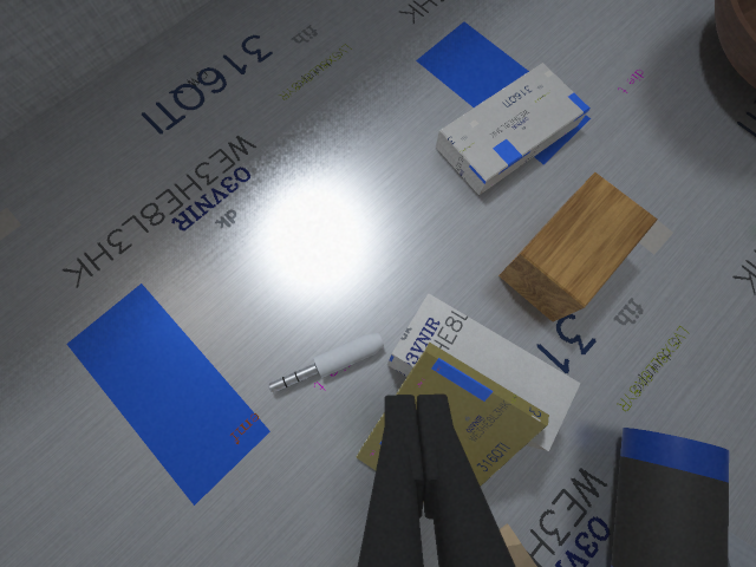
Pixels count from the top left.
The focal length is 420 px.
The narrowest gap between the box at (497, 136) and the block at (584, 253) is 4 cm.
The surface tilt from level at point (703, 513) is 1°.
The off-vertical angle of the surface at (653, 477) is 38°.
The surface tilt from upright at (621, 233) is 90°.
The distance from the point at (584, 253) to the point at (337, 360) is 15 cm.
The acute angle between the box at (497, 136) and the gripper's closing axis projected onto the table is 36°.
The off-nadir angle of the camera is 16°.
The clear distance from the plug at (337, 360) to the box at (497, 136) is 12 cm.
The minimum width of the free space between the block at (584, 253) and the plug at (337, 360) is 9 cm.
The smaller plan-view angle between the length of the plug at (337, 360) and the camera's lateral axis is 24°.
